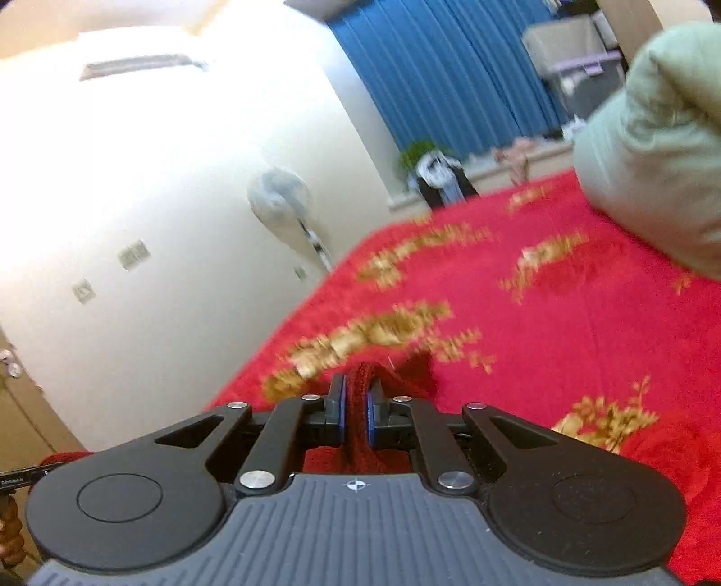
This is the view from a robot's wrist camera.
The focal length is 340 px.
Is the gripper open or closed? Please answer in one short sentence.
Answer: The gripper is mostly closed, with dark red fabric between its fingers.
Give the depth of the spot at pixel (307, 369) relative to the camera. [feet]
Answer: 2.8
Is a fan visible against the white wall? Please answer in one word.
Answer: Yes
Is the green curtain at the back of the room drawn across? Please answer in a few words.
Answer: The curtain is blue, not green.
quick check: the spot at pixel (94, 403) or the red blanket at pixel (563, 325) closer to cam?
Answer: red blanket at pixel (563, 325)
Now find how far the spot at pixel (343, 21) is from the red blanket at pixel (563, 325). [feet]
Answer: 9.8
